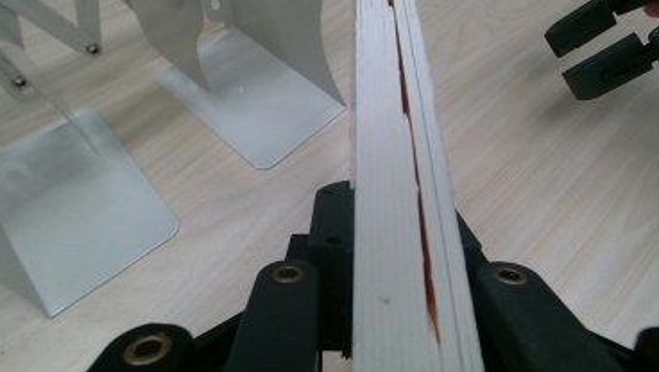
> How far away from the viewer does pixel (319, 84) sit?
30.7 cm.
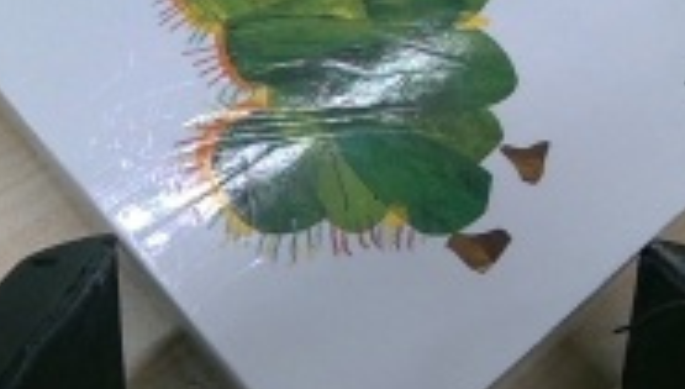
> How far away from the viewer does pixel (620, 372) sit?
10.5 cm.
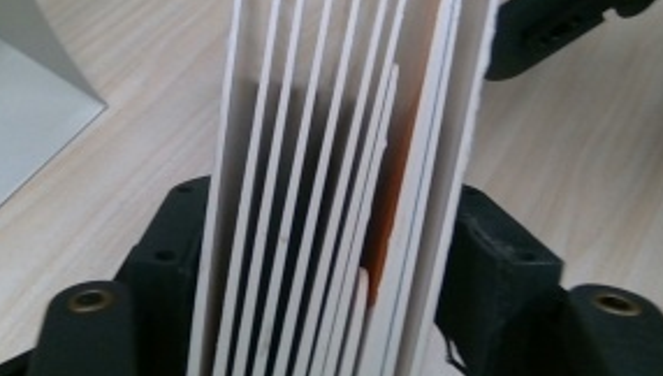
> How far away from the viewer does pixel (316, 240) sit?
7.9 cm.
